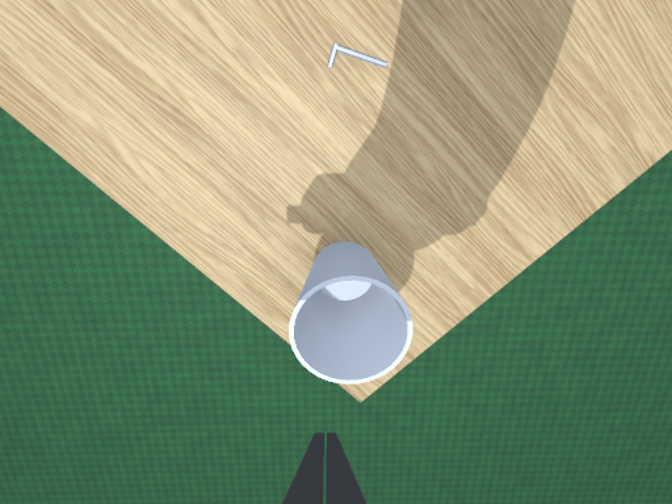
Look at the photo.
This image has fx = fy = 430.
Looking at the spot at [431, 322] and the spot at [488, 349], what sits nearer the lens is the spot at [431, 322].
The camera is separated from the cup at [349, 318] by 334mm.
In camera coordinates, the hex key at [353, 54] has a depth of 292mm.
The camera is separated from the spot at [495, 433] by 1568mm.
